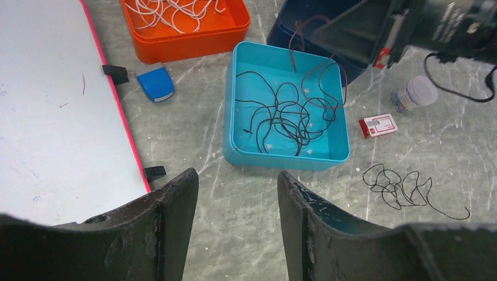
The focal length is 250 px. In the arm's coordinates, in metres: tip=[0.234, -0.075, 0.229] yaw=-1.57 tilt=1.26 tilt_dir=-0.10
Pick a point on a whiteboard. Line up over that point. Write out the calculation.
Whiteboard: pixel (71, 172)
Spot straight below the gripper: (197, 207)
Error right in the picture ~ -0.136 m
Error up in the picture ~ 0.022 m
Picture right, in the arm's axes = (cos(yaw), sin(yaw)) = (cos(-1.57), sin(-1.57)) = (0.001, -1.000)
Picture up, in the arm's axes = (-sin(yaw), cos(yaw)) = (1.000, 0.001)
Move = error right * picture right + error up * picture up = -0.136 * (0.001, -1.000) + 0.022 * (1.000, 0.001) = (0.022, 0.136) m
Target = tip + move = (0.234, -0.075) + (0.022, 0.136) = (0.256, 0.061) m
Distance to move = sqrt(0.022**2 + 0.136**2) = 0.138 m
Lined up already (within 0.02 m)? 0.138 >= 0.02, so no
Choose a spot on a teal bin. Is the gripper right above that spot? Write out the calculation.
Teal bin: pixel (263, 58)
Spot straight below the gripper: (197, 207)
Error right in the picture ~ 0.088 m
Error up in the picture ~ 0.247 m
Picture right, in the arm's axes = (cos(yaw), sin(yaw)) = (cos(-1.57), sin(-1.57)) = (0.001, -1.000)
Picture up, in the arm's axes = (-sin(yaw), cos(yaw)) = (1.000, 0.001)
Move = error right * picture right + error up * picture up = 0.088 * (0.001, -1.000) + 0.247 * (1.000, 0.001) = (0.247, -0.088) m
Target = tip + move = (0.234, -0.075) + (0.247, -0.088) = (0.481, -0.163) m
Distance to move = sqrt(0.247**2 + (-0.088)**2) = 0.262 m
Lined up (within 0.02 m)? 0.262 >= 0.02, so no
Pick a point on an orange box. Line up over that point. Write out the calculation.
Orange box: pixel (163, 46)
Spot straight below the gripper: (197, 207)
Error right in the picture ~ -0.072 m
Error up in the picture ~ 0.222 m
Picture right, in the arm's axes = (cos(yaw), sin(yaw)) = (cos(-1.57), sin(-1.57)) = (0.001, -1.000)
Picture up, in the arm's axes = (-sin(yaw), cos(yaw)) = (1.000, 0.001)
Move = error right * picture right + error up * picture up = -0.072 * (0.001, -1.000) + 0.222 * (1.000, 0.001) = (0.222, 0.072) m
Target = tip + move = (0.234, -0.075) + (0.222, 0.072) = (0.456, -0.003) m
Distance to move = sqrt(0.222**2 + 0.072**2) = 0.233 m
Lined up already (within 0.02 m)? 0.233 >= 0.02, so no
